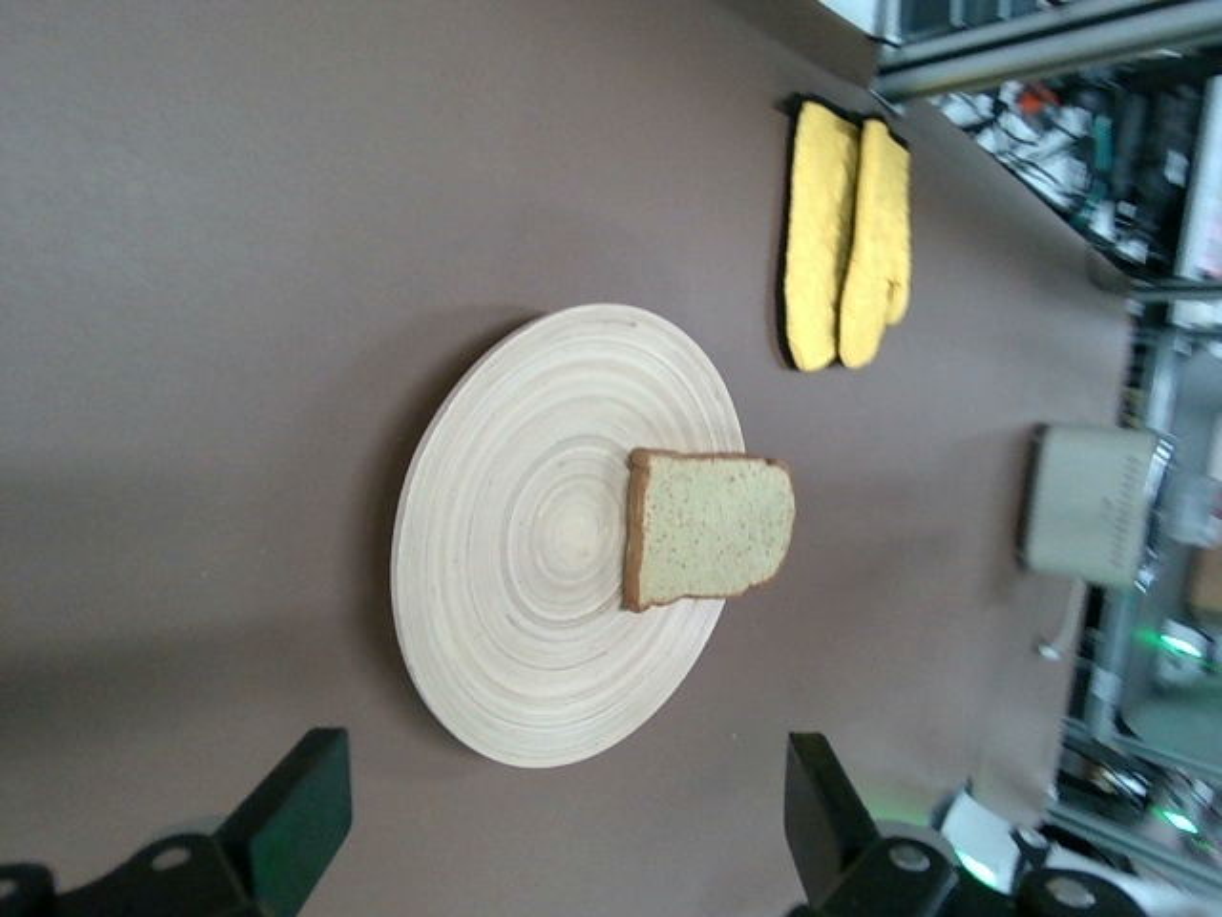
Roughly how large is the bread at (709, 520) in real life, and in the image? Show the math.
Real size ≈ 10.7 cm
Opposite edges: (706, 596), (713, 453)
Size in the image = √((713 - 706)² + (596 - 453)²) = 143 px
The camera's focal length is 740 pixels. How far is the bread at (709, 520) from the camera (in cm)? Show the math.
Depth = focal length · real size / size in the image = 740 · 10.7 / 143 = 55.4 cm
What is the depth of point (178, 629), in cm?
34.4
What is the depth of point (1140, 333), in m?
1.75
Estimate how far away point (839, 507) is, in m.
0.77
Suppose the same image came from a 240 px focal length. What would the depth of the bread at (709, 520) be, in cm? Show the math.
Depth = focal length · real size / size in the image = 240 · 10.7 / 143 = 18.0 cm
